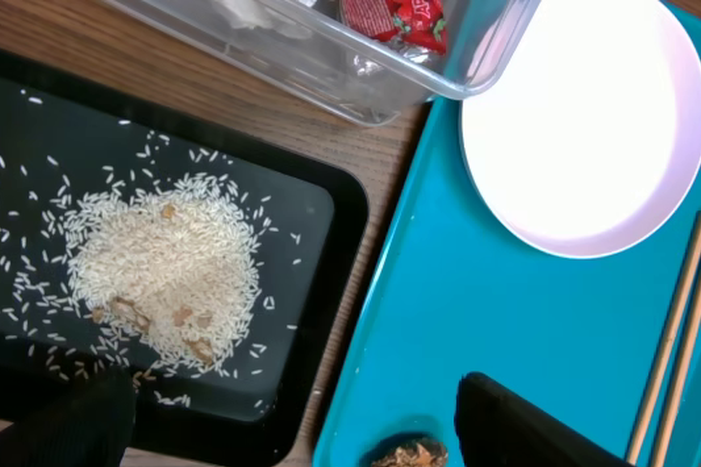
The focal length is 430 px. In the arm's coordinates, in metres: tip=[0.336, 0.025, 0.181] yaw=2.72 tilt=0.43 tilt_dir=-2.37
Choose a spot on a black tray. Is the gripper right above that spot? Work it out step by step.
Black tray: at (212, 433)
Spot straight below the gripper: (248, 274)
Offset right in the picture ~ -0.023 m
Offset up in the picture ~ -0.102 m
Picture right, in the arm's axes = (cos(yaw), sin(yaw)) = (cos(2.72), sin(2.72)) = (-0.912, 0.409)
Picture up, in the arm's axes = (-sin(yaw), cos(yaw)) = (-0.409, -0.912)
Move = offset right * picture right + offset up * picture up = -0.023 * (-0.912, 0.409) + (-0.102) * (-0.409, -0.912) = (0.063, 0.084) m
New position = tip + move = (0.336, 0.025) + (0.063, 0.084) = (0.399, 0.109) m
Length of the move = sqrt(0.063**2 + 0.084**2) = 0.105 m
Lined up (within 0.02 m)? 0.105 >= 0.02, so no
